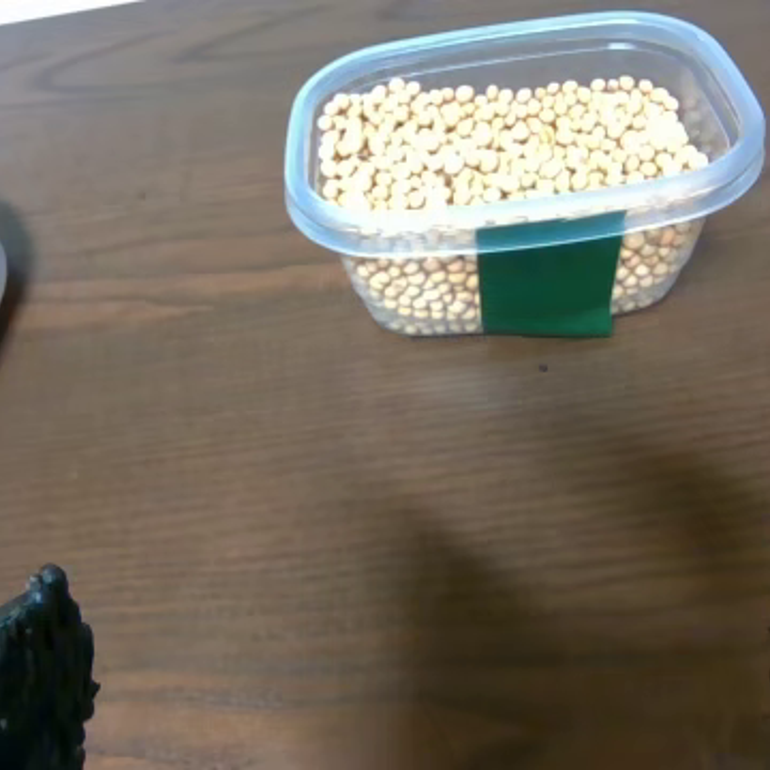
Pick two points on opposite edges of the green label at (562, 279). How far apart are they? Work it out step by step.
Actual size ≈ 4.6 cm
Edges: (480, 277), (613, 281)
Size in pixels = √((613 - 480)² + (281 - 277)²) = 133 px
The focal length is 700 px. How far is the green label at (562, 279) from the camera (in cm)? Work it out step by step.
Depth = focal length · actual size / size in pixels = 700 · 4.6 / 133 = 24.2 cm
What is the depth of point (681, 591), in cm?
20.2
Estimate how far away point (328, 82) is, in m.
0.268
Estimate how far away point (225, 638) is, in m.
0.211
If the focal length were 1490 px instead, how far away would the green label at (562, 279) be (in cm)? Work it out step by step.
Depth = focal length · actual size / size in pixels = 1490 · 4.6 / 133 = 51.5 cm
